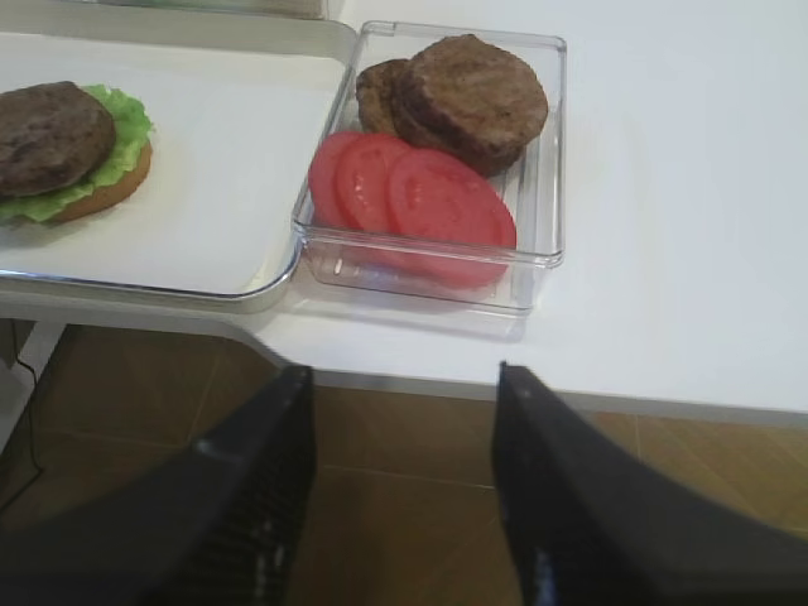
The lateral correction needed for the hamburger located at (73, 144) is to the left.
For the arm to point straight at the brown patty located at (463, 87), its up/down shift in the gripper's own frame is two inches up.
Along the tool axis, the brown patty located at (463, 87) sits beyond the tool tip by eleven inches.
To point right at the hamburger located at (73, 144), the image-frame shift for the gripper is up.
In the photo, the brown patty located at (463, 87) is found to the right of the gripper.
